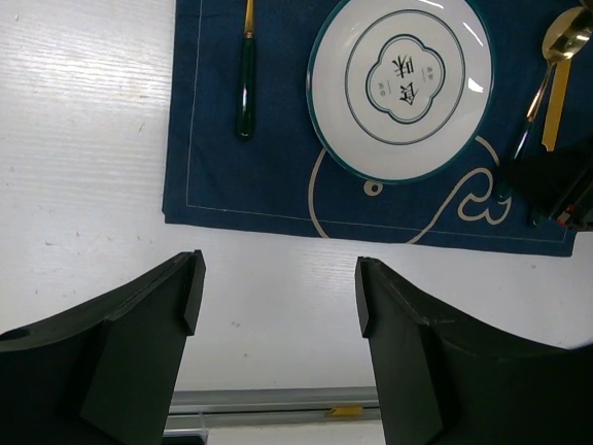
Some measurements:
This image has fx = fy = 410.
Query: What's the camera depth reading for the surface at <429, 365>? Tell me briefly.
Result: 7.7 cm.
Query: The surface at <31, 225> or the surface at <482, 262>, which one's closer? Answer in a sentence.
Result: That's the surface at <31, 225>.
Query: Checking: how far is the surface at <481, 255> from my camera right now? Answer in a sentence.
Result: The surface at <481, 255> sits about 45.6 cm away.
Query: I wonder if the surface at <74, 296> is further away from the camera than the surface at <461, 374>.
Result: yes
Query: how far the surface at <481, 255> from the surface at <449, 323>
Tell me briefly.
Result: About 41.0 cm, straight-line.
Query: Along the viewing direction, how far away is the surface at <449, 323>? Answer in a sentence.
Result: That's 8.5 cm.
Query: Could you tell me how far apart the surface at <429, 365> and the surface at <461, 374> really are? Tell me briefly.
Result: Approximately 1.4 cm.
